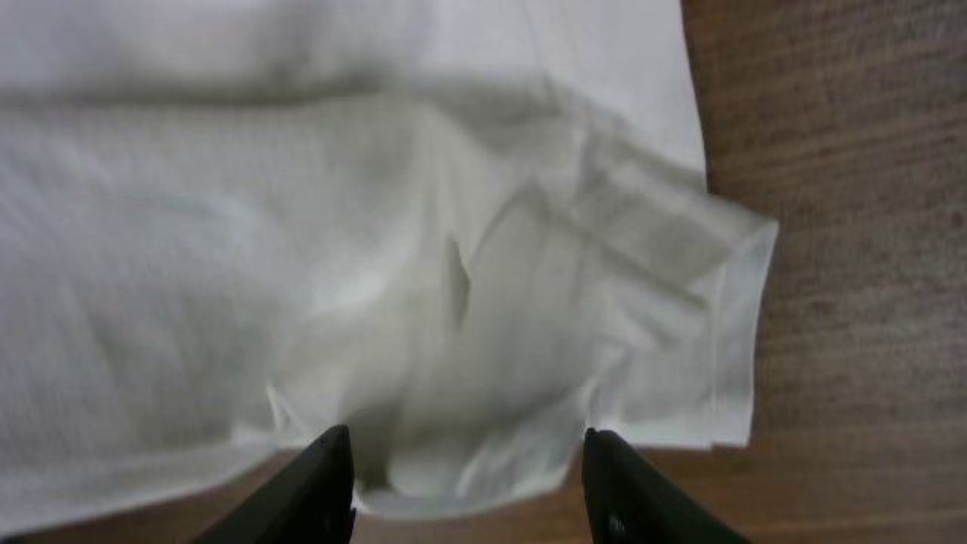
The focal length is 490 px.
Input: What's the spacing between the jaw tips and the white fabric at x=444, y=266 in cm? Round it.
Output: ~4 cm
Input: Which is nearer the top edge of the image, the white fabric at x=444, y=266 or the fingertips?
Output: the white fabric at x=444, y=266
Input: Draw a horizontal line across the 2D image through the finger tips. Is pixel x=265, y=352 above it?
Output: yes
